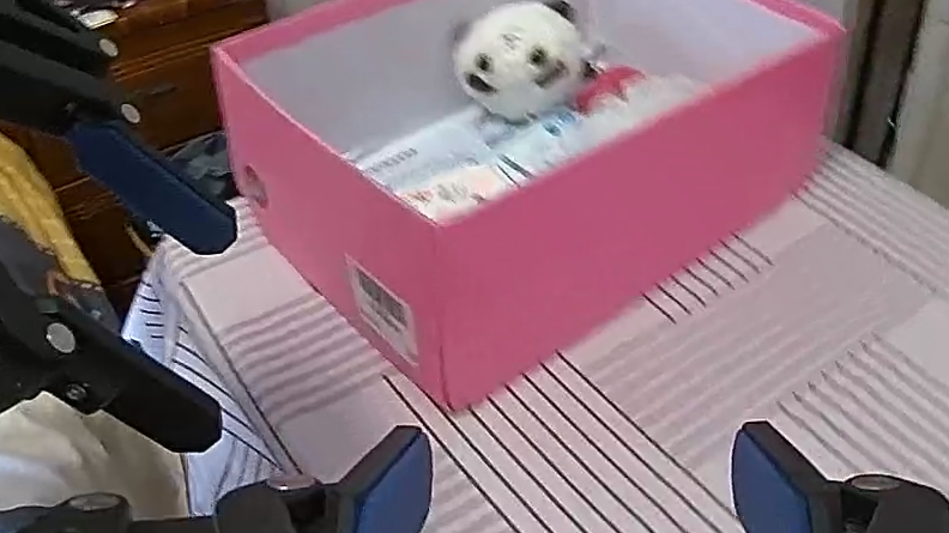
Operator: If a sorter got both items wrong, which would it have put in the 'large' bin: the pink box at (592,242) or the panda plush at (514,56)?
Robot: the panda plush
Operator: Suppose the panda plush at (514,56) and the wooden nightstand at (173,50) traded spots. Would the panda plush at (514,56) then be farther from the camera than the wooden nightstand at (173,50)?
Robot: yes
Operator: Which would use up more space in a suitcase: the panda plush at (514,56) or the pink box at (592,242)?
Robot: the pink box
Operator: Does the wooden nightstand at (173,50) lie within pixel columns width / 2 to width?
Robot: no
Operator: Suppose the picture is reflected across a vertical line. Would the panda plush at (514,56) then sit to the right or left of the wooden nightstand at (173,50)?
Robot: left
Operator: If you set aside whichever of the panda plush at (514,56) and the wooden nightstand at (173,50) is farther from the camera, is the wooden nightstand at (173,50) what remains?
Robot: no
